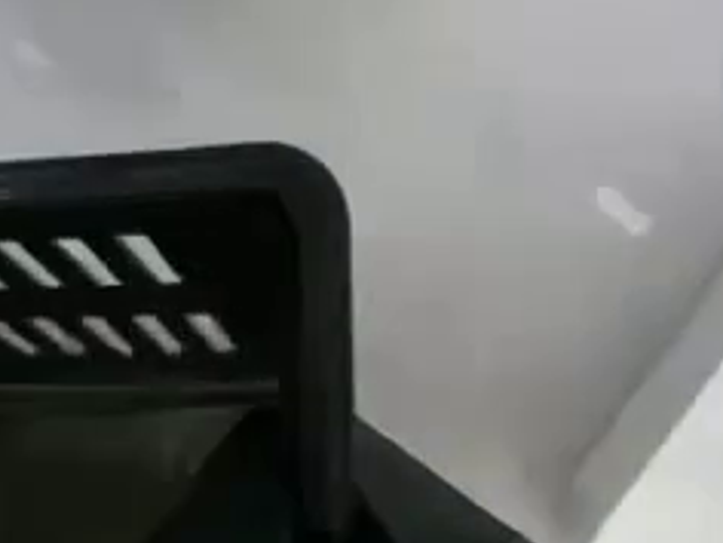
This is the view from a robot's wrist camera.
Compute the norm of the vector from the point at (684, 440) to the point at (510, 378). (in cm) 5.8 cm.
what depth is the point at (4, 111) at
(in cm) 35.0 cm.
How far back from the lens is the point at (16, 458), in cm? 20.8 cm.
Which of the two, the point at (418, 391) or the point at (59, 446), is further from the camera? The point at (418, 391).
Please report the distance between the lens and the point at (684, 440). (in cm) 33.6 cm.
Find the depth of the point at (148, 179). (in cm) 10.9 cm.
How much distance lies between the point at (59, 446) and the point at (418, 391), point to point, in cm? 15.7 cm.
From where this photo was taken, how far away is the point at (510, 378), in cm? 34.0 cm.
